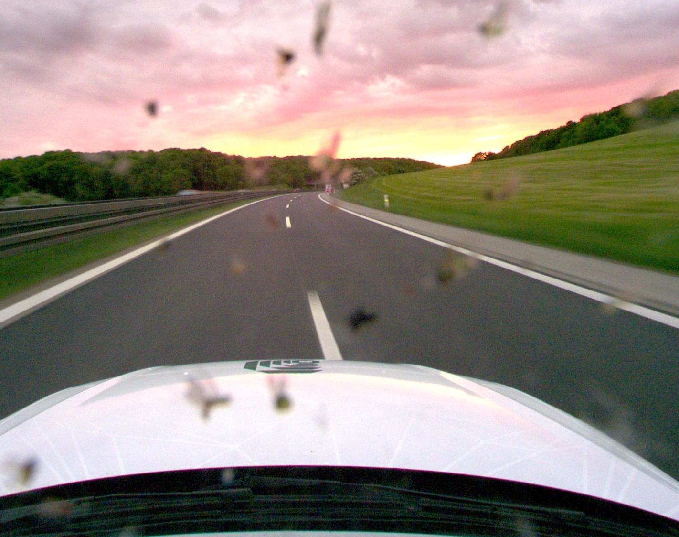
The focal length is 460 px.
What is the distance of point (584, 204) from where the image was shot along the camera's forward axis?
84.2 feet

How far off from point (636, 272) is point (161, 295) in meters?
7.84

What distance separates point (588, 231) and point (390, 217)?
12.0 m

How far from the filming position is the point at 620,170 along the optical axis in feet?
149

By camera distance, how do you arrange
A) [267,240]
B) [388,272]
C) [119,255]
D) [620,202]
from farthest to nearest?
1. [620,202]
2. [267,240]
3. [119,255]
4. [388,272]

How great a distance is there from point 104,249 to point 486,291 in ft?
27.4

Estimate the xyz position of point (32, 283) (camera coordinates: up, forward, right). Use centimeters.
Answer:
(-27, 693, -490)

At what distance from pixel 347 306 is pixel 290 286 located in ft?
4.48

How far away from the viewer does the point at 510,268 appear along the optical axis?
357 inches

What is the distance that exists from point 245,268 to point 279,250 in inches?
106

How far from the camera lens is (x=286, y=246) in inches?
467

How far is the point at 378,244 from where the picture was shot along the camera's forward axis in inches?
500

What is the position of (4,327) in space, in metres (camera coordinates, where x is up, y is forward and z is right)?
(-0.67, 4.92, -3.77)

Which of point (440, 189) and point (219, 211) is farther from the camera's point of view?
point (440, 189)

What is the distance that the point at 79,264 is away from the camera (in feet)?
28.2

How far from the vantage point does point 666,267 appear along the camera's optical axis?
9.14 m

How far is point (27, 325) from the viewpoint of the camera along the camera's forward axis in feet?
16.2

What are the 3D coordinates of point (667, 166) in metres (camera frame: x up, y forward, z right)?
(8.88, 43.01, 27.65)

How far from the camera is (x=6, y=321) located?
5.05 meters

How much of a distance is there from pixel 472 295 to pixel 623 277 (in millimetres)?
2956

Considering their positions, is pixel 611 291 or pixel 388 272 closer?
pixel 611 291

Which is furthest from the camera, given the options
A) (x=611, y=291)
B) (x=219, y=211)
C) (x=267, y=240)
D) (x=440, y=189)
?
(x=440, y=189)

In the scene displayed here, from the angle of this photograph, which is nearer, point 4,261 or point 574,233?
point 4,261
